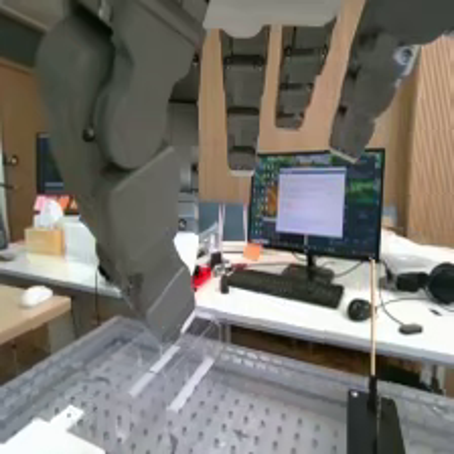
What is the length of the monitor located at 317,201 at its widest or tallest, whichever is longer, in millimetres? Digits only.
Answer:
523
